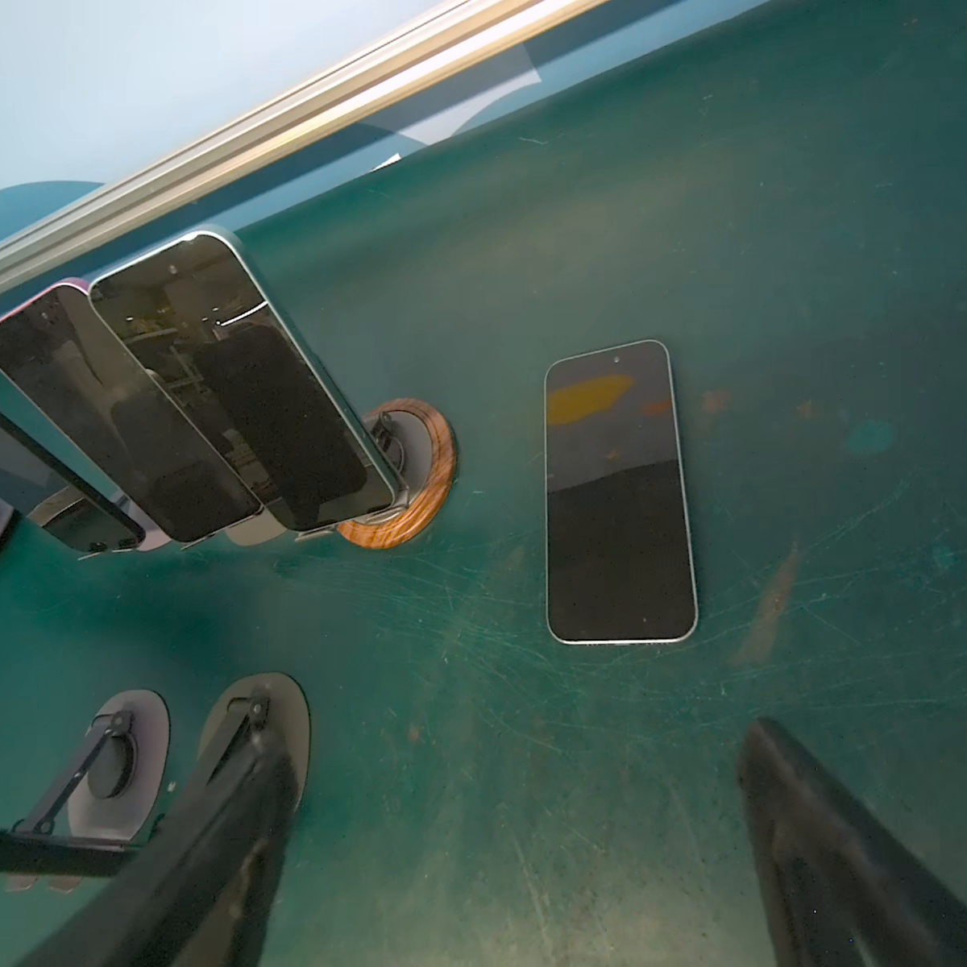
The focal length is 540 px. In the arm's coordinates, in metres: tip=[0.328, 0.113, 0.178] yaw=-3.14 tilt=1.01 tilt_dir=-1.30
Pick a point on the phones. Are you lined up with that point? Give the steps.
Phones: at (619, 494)
Where the gripper would land if lowered straight down: (657, 750)
Error right in the picture ≈ -0.003 m
Error up in the picture ≈ 0.108 m
Picture right, in the arm's axes = (cos(yaw), sin(yaw)) = (cos(-3.14), sin(-3.14)) = (-1.000, -0.002)
Picture up, in the arm's axes = (-sin(yaw), cos(yaw)) = (0.002, -1.000)
Move = error right × picture right + error up × picture up = -0.003 × (-1.000, -0.002) + 0.108 × (0.002, -1.000) = (0.003, -0.108) m
Target = tip + move = (0.328, 0.113) + (0.003, -0.108) = (0.331, 0.005) m
Length of the move = √(0.003² + (-0.108)²) = 0.108 m
Lined up (within 0.02 m)? 0.108 ≥ 0.02, so no
